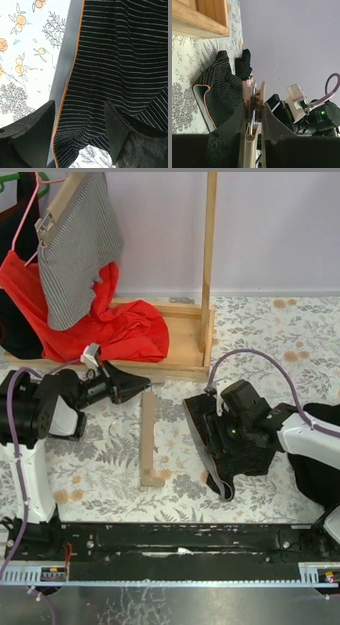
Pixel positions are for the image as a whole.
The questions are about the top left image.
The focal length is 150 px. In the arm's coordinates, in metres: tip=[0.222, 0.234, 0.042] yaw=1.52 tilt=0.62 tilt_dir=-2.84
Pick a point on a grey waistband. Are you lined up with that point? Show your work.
Grey waistband: pixel (65, 70)
Going straight down, the gripper lands at: (84, 94)
Error right in the image ~ -0.025 m
Error up in the image ~ 0.026 m
Image right, in the arm's axes = (cos(yaw), sin(yaw)) = (cos(1.52), sin(1.52)) = (0.051, 0.999)
Image up, in the arm's axes = (-sin(yaw), cos(yaw)) = (-0.999, 0.051)
Move = error right * image right + error up * image up = -0.025 * (0.051, 0.999) + 0.026 * (-0.999, 0.051) = (-0.027, -0.024) m
Goal = tip + move = (0.222, 0.234) + (-0.027, -0.024) = (0.195, 0.210) m
Distance to move = sqrt((-0.027)**2 + (-0.024)**2) = 0.036 m
Lined up (within 0.02 m)? 0.036 >= 0.02, so no
